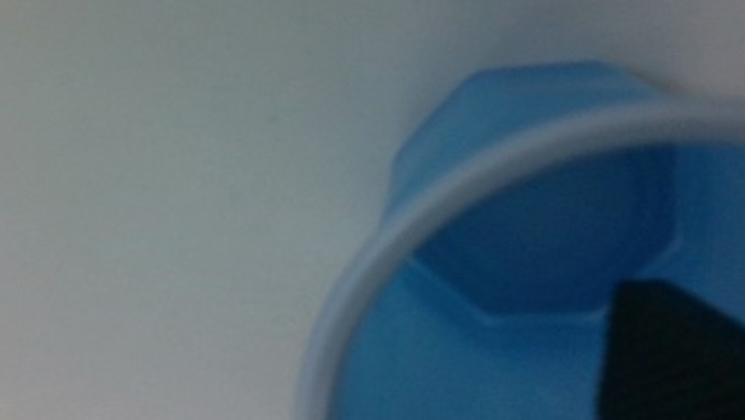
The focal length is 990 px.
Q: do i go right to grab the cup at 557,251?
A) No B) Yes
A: B
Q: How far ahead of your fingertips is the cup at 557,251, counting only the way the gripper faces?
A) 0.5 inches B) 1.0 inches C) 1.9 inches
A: C
